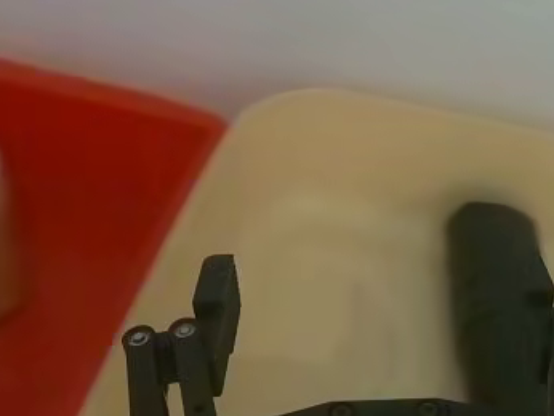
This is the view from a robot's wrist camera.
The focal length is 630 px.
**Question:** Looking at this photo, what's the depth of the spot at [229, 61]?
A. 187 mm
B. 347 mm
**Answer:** B

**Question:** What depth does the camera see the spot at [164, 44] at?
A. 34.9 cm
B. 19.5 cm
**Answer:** A

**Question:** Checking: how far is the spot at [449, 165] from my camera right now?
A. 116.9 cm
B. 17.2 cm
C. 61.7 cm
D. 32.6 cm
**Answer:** D

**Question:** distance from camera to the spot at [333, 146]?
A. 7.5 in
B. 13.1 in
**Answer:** B

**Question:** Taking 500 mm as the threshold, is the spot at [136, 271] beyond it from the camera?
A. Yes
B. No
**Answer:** B

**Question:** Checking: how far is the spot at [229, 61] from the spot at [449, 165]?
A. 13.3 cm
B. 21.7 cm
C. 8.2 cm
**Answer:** A

